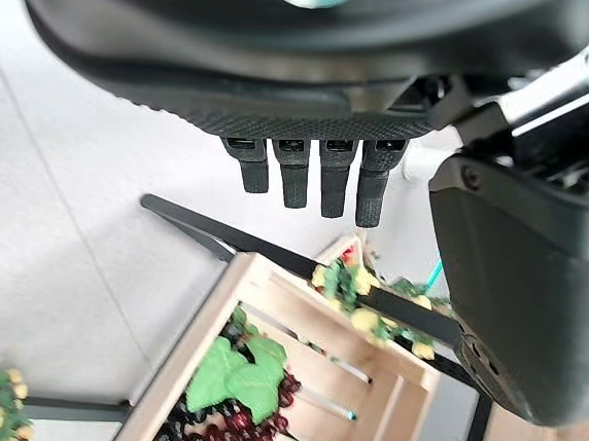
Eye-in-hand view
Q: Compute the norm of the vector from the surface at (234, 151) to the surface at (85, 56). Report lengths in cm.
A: The segment joining the surface at (234, 151) and the surface at (85, 56) has a length of 7.1 cm.
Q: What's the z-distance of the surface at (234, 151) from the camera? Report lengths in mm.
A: The range from the camera to the surface at (234, 151) is 125 mm.
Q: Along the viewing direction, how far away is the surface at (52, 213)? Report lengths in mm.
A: The estimated depth of the surface at (52, 213) from the camera is 569 mm.
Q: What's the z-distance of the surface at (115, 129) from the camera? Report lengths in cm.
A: The range from the camera to the surface at (115, 129) is 61.3 cm.
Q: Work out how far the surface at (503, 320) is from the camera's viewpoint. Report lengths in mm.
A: The camera sees the surface at (503, 320) at a depth of 68 mm.
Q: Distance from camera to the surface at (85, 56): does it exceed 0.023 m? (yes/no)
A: Yes
